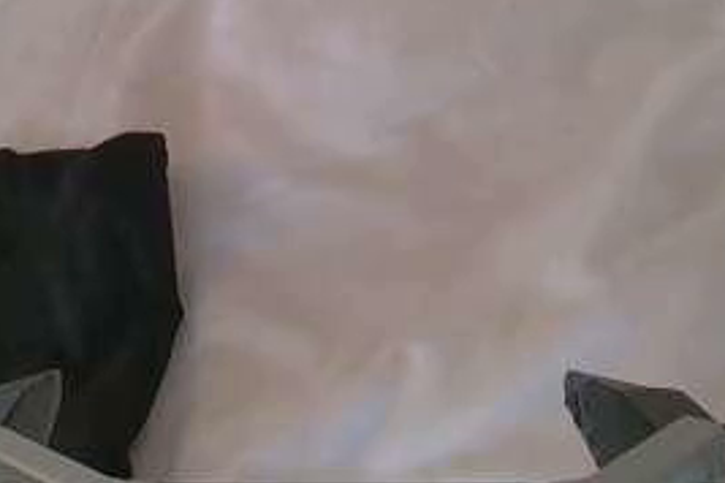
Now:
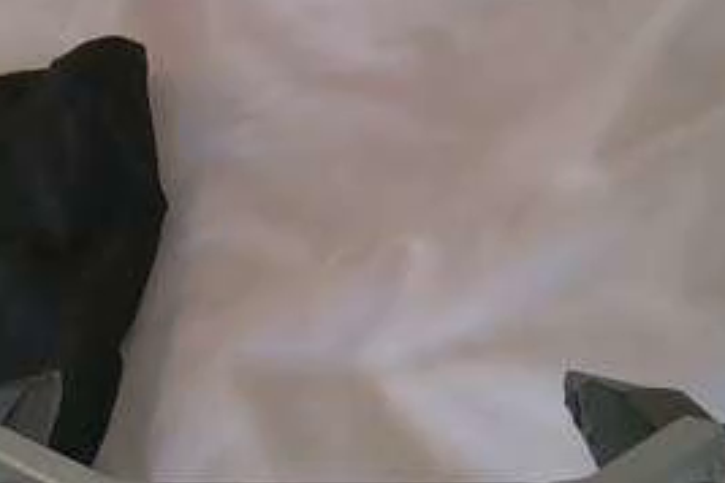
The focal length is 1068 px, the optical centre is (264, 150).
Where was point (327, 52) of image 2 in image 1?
[322, 144]
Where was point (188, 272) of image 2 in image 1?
[194, 374]
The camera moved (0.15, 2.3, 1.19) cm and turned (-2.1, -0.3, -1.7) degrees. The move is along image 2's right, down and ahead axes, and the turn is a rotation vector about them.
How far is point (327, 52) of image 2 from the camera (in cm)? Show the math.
Match in image 1: (322, 144)
Lens distortion: small
Corrected for the turn = (322, 144) rotated by (2.1, 0.3, 1.7) degrees = (328, 107)
Parallax in y = 107 - 52 = 55 px
Pixels from centre = 107 - 150 = -43 px
Depth = (focal length * move down - pixels from centre * move ahead) / parallax = (1068 * 2.3 - (-43) * 1.19) / 55 = (2456.4 - (-51.17)) / 55 = 2507.57 / 55 = 45.6 cm
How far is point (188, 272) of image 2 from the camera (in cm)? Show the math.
Match in image 1: (194, 374)
Lens distortion: small
Corrected for the turn = (194, 374) rotated by (2.1, 0.3, 1.7) degrees = (194, 331)
Parallax in y = 331 - 272 = 59 px
Pixels from centre = 331 - 150 = 181 px
Depth = (focal length * move down - pixels from centre * move ahead) / parallax = (1068 * 2.3 - 181 * 1.19) / 59 = (2456.4 - 215.39) / 59 = 2241.01 / 59 = 38.0 cm
